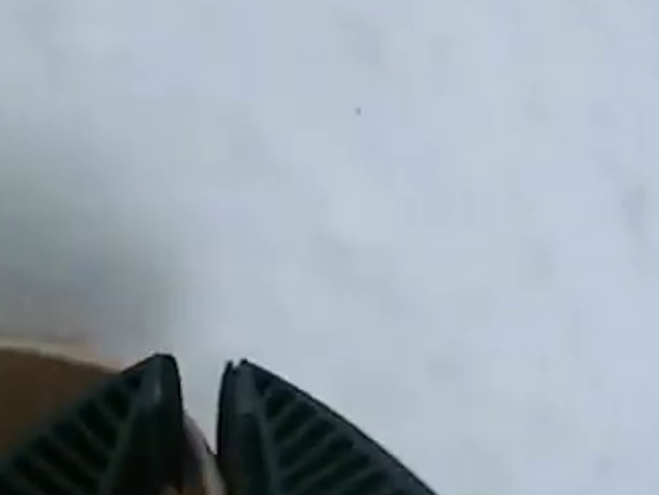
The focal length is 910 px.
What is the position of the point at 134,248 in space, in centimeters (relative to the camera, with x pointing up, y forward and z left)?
(0.0, 14.5, 3.1)

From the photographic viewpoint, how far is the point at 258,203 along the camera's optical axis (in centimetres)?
14.3

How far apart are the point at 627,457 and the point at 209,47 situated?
0.106 m

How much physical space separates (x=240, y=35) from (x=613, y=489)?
10.9cm

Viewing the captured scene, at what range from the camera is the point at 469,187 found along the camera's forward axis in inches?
5.73

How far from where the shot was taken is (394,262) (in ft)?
0.492

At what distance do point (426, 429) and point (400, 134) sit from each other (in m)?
0.056

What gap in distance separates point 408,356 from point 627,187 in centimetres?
4.4

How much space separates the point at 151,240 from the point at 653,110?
0.261ft

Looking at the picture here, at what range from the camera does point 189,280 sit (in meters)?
0.148

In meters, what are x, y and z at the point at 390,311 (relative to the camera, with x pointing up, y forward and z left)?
(-0.011, 0.154, -0.010)

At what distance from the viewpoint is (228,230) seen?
0.145m

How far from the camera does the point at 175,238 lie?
145 millimetres

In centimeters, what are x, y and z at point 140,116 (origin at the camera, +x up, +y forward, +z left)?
(2.0, 13.5, 2.8)

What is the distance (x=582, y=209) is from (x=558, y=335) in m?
0.023

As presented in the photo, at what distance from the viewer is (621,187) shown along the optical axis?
0.486ft

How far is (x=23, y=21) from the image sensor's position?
0.128 meters

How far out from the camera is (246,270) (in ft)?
0.488
